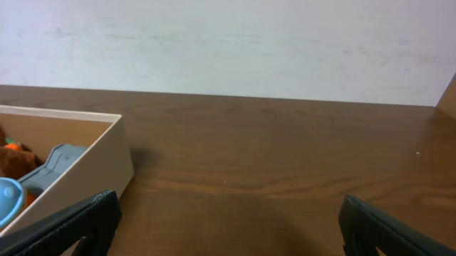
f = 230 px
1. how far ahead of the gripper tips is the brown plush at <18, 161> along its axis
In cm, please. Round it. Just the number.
16
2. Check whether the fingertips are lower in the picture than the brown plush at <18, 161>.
yes
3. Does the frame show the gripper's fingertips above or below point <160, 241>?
above
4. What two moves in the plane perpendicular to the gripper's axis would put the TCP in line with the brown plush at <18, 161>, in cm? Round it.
left by 26, down by 8
